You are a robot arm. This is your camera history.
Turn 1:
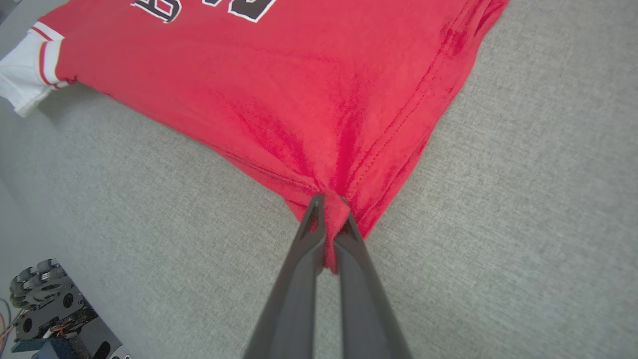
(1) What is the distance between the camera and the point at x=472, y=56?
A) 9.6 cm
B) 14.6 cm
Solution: B
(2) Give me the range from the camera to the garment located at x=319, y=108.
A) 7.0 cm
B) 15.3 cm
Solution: B
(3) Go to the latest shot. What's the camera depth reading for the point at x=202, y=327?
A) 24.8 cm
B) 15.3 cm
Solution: B
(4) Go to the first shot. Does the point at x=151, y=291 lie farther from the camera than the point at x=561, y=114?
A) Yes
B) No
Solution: A
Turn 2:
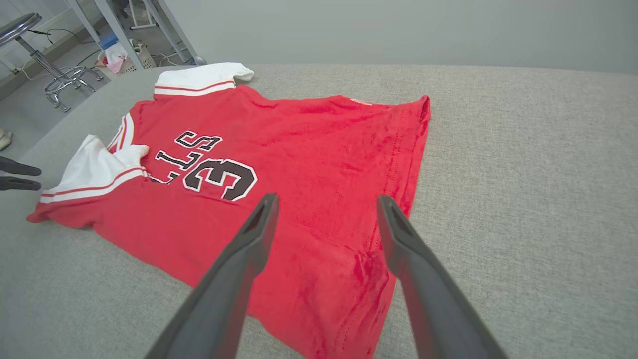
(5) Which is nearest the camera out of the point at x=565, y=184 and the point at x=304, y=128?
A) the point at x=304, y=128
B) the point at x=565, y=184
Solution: B
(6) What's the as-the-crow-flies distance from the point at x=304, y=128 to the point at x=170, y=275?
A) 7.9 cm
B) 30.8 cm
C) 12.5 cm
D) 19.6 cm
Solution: D
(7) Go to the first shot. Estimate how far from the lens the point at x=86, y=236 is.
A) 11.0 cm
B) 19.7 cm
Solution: B
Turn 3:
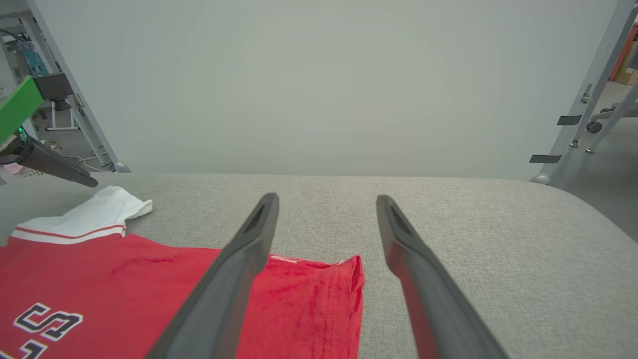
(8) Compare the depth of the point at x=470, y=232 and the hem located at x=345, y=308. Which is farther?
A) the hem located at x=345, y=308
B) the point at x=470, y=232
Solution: B
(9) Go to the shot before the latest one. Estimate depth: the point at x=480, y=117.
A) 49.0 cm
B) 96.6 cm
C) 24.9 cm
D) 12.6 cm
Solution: C
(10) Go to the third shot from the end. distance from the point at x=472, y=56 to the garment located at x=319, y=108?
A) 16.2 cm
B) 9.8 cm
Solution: B
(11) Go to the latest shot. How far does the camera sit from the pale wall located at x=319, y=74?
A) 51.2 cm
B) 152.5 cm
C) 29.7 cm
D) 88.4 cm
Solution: A
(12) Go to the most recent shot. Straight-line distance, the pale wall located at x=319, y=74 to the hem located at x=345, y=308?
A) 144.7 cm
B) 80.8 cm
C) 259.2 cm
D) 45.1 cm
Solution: D
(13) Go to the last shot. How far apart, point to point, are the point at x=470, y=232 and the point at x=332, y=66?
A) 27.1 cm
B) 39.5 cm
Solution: B
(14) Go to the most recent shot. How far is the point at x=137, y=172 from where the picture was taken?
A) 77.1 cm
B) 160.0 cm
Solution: A
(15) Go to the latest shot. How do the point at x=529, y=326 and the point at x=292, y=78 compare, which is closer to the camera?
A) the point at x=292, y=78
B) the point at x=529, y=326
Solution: B
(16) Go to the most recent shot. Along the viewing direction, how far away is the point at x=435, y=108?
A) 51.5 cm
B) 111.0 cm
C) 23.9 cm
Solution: A
